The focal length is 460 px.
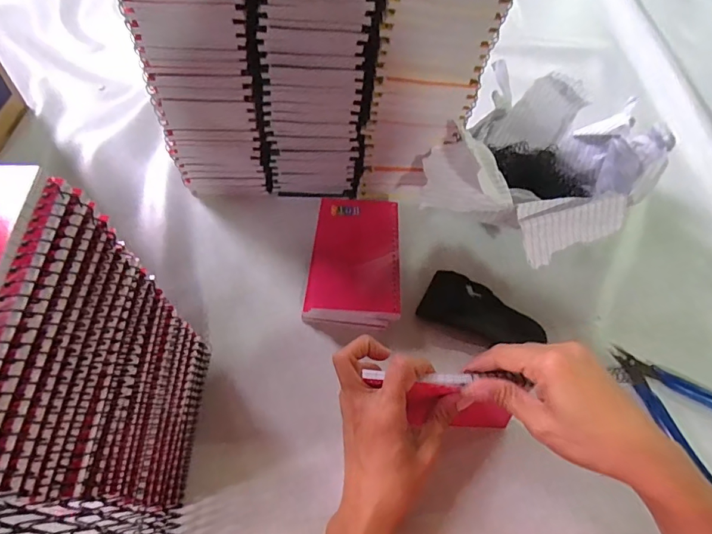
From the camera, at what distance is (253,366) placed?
1.355 feet

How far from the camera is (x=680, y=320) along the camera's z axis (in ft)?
1.51

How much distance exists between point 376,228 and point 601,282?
9.68 inches

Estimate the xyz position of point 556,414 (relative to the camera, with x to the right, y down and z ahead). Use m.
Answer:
(0.125, 0.092, 0.285)

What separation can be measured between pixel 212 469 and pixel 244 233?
234 mm

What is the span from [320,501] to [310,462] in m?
0.03

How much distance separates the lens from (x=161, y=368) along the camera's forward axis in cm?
31.4

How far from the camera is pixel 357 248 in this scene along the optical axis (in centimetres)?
44.6

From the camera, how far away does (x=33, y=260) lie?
0.18 meters

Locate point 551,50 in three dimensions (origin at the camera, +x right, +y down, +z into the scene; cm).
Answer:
(30.4, -33.7, 71.0)

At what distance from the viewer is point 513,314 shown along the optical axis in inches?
17.20

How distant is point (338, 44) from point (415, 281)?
23.0 centimetres

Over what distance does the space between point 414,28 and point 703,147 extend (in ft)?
1.52

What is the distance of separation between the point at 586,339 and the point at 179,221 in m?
0.43

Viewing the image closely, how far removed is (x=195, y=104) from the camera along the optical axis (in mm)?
409

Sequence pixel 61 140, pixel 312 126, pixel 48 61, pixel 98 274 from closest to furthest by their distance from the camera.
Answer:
1. pixel 98 274
2. pixel 312 126
3. pixel 61 140
4. pixel 48 61

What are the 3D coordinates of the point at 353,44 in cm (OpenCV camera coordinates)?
(-0.2, -18.0, 36.9)

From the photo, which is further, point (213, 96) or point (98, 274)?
point (213, 96)

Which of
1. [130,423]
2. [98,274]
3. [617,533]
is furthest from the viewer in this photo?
[617,533]

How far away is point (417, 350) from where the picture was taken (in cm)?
42.8

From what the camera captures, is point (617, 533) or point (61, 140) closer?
point (617, 533)

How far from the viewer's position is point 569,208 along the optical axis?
1.326ft

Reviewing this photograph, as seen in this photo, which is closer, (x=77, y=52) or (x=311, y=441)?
(x=311, y=441)
